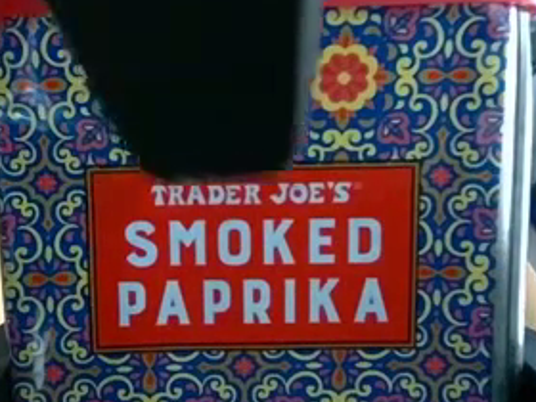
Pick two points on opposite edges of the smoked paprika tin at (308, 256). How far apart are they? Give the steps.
True size ≈ 6.1 cm
Endpoints: (2, 258), (523, 255)
Size in the image = √((523 − 2)² + (258 − 255)²) = 521 px
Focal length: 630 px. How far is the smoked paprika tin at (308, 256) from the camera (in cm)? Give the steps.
Distance from the camera = focal length × true size ÷ size in the image = 630 × 6.1 ÷ 521 = 7.4 cm
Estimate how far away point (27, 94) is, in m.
0.07
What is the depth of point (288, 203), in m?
0.07
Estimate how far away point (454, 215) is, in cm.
7.1
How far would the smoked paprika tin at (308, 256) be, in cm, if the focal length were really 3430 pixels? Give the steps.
Distance from the camera = focal length × true size ÷ size in the image = 3430 × 6.1 ÷ 521 = 40.2 cm
